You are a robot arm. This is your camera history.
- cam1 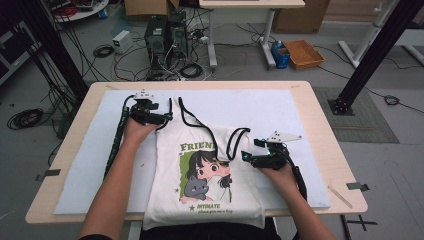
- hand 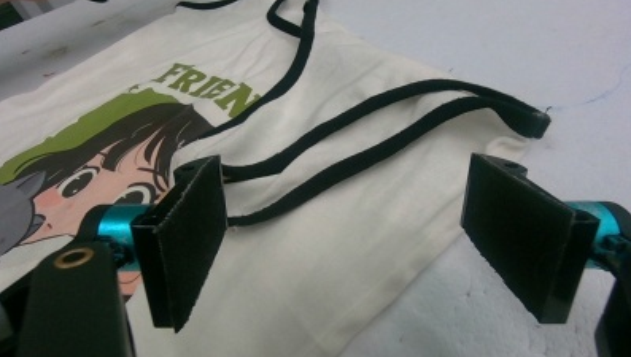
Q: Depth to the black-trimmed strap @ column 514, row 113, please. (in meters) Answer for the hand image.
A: Seen from the camera, the black-trimmed strap @ column 514, row 113 lies at a depth of 0.156 metres.
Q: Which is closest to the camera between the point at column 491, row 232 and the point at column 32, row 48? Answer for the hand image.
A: In the depth comparison of the point at column 491, row 232 and the point at column 32, row 48, the closer one is the point at column 491, row 232.
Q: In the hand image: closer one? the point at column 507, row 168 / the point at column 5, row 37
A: For the point at column 507, row 168 versus the point at column 5, row 37, closer to the camera is the point at column 507, row 168.
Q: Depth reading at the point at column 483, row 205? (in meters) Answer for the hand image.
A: Along the camera's viewing axis, the point at column 483, row 205 is 0.091 metres out.
